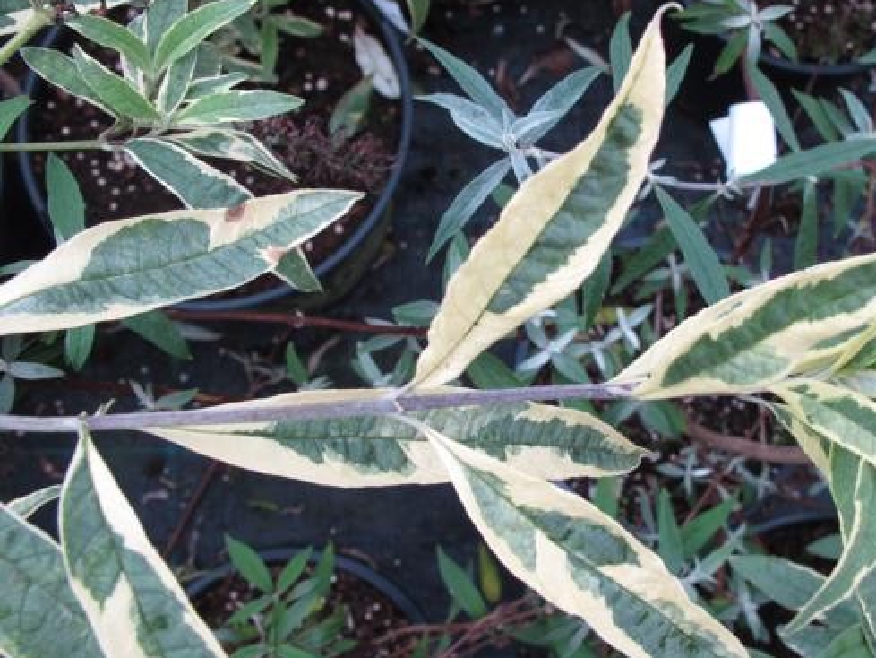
The distance between the lens and point <552, 56> is 0.75 m.
The camera sees the black plastic pot @ <350, 250> at a depth of 0.65 m.
In this photo, of the narrow lance-shaped leaf @ <405, 447> and the twig @ <296, 321>, the more distant one is the twig.
The camera's distance to point <866, 0> comes out to 0.70 m.
Point <352, 511> sits 0.72 m from the camera.
